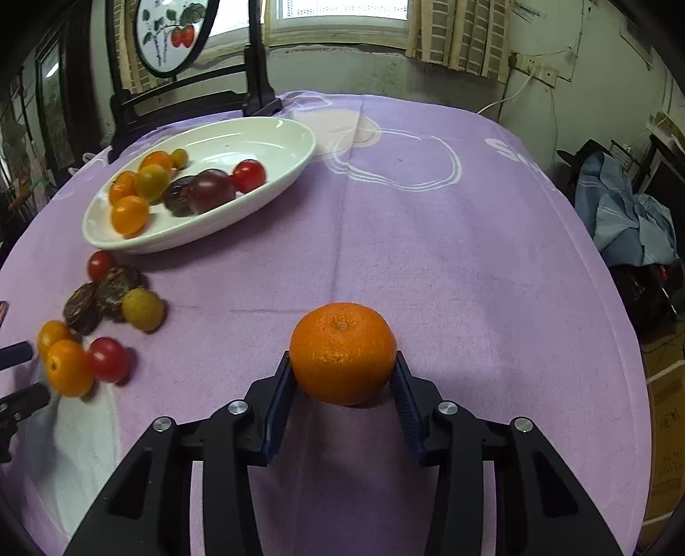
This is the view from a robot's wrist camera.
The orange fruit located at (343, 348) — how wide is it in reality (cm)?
4.2cm
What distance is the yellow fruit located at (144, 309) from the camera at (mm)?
124mm
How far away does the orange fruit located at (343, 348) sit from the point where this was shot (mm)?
94mm
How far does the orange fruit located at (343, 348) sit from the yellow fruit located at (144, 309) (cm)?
12.3cm
